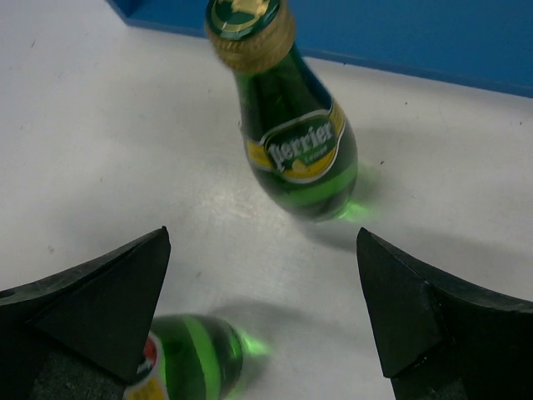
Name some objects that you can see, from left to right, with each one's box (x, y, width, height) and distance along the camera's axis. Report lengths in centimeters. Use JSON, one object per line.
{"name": "blue box", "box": [108, 0, 425, 98], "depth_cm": 26.4}
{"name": "green glass bottle", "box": [123, 315, 123, 85], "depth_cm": 18.2}
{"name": "green glass bottle", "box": [205, 0, 152, 219], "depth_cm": 15.0}

